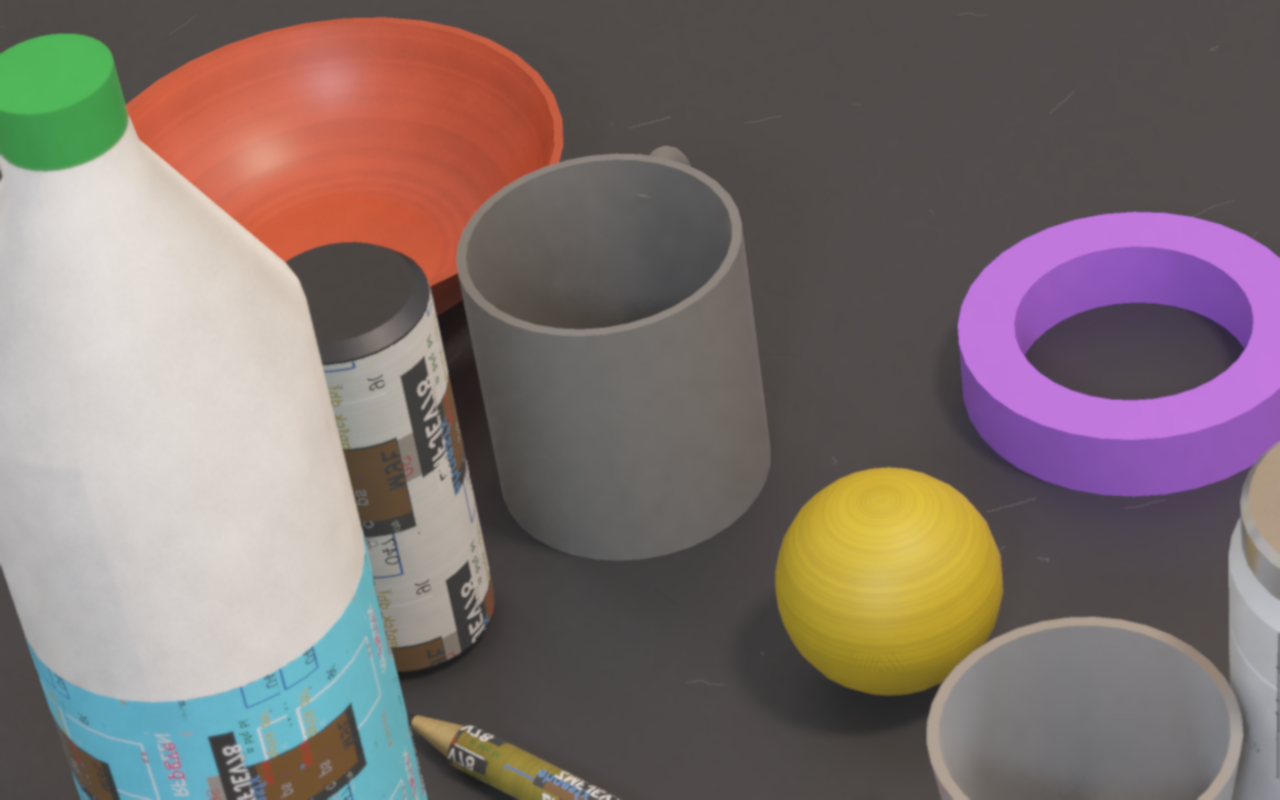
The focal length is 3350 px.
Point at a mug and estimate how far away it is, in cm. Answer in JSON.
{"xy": [624, 397], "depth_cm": 100.8}
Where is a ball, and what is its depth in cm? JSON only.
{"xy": [888, 581], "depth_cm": 95.1}
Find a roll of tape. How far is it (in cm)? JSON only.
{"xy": [1124, 430], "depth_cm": 103.5}
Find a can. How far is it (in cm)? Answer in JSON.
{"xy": [400, 447], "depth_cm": 96.5}
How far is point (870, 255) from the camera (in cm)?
115.2
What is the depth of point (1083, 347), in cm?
110.3
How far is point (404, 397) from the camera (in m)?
0.956
